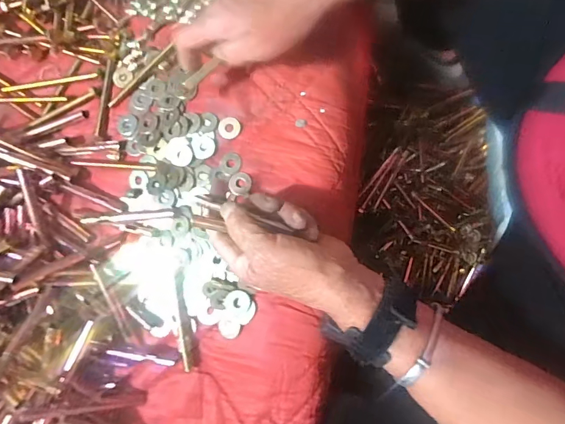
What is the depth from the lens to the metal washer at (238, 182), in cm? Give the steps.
Edge pixels: (240, 172), (240, 196)
Physical size across the view ≈ 2.3 cm
Apparent size = 196 − 172 = 24 px
Focal length ≈ 400 px
Distance from the camera = focal length × physical size ÷ apparent size = 400 × 2.3 ÷ 24 = 38.3 cm
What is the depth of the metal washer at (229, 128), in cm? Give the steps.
Edge pixels: (217, 128), (241, 128)
Physical size across the view ≈ 2.4 cm
Apparent size = 241 − 217 = 24 px
Distance from the camera = focal length × physical size ÷ apparent size = 400 × 2.4 ÷ 24 = 40.0 cm
